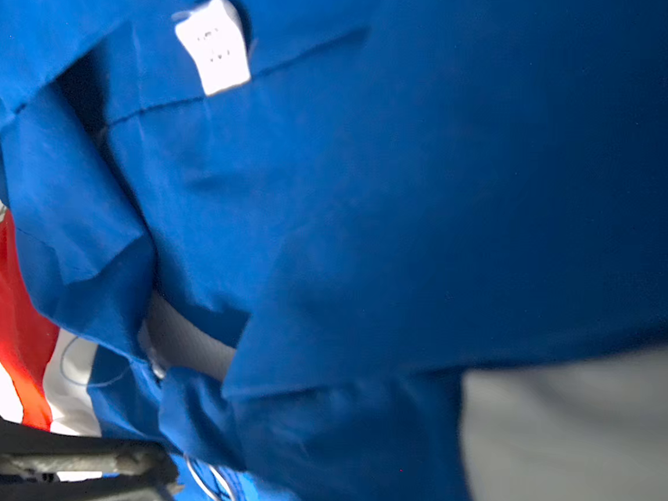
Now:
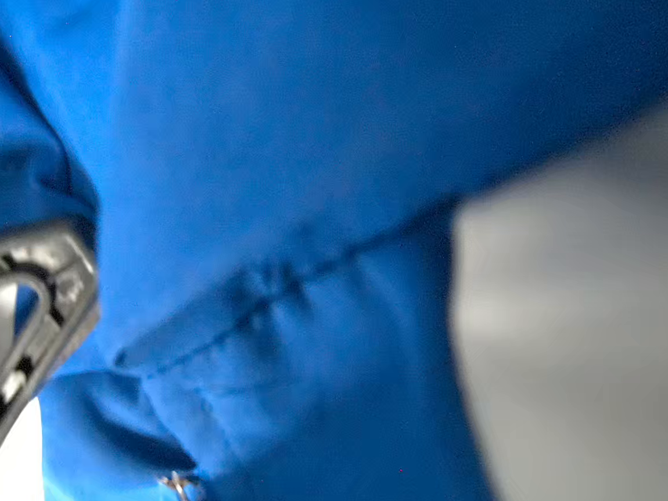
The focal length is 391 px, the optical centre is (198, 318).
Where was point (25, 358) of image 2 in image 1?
moved
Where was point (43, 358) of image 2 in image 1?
moved
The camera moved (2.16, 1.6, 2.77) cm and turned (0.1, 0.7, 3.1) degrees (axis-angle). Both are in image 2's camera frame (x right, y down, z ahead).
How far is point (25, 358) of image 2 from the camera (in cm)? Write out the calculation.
Match in image 1: it moved, so can't triangulate
Depth by eye ≈ 8.5 cm
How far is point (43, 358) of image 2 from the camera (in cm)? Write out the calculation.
Match in image 1: it moved, so can't triangulate
Depth by eye ≈ 8.1 cm
